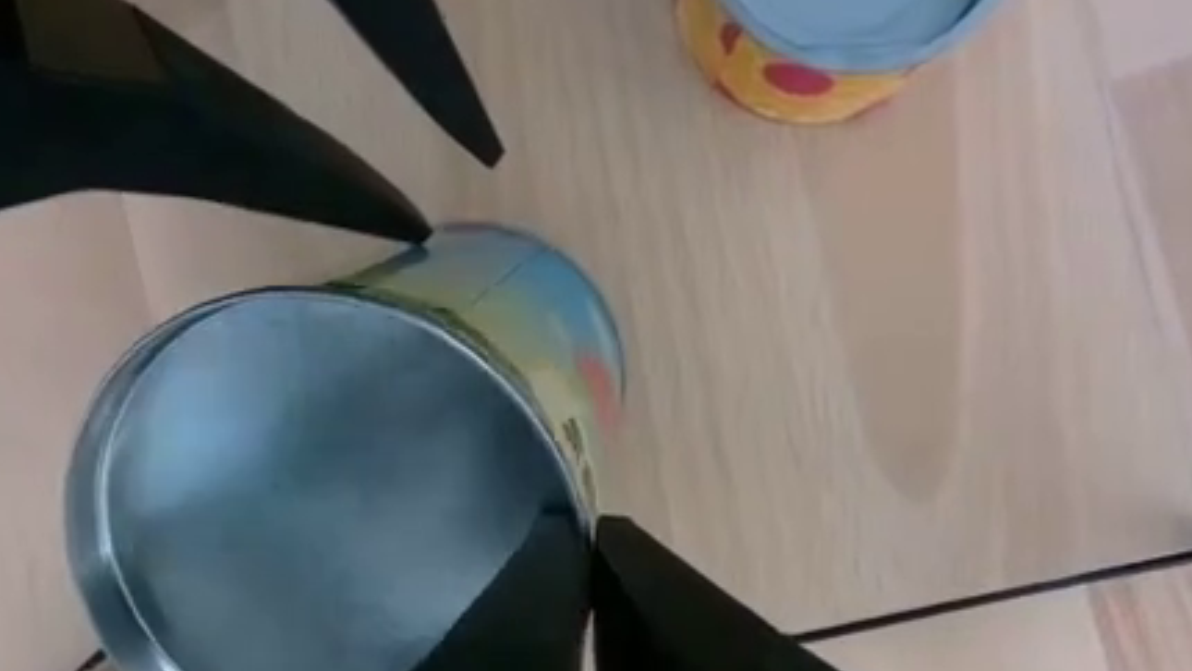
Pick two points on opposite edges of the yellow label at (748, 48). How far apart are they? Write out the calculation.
True size ≈ 4.8 cm
Endpoints: (676, 9), (864, 111)
Size in the image = √((864 - 676)² + (111 - 9)²) = 214 px
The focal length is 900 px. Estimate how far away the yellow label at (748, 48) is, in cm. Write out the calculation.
Distance = focal length × true size / size in the image = 900 × 4.8 / 214 = 20.2 cm
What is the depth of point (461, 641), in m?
0.07
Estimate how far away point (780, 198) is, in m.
0.21
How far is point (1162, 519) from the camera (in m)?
0.20
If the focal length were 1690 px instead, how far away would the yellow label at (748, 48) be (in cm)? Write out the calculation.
Distance = focal length × true size / size in the image = 1690 × 4.8 / 214 = 37.9 cm
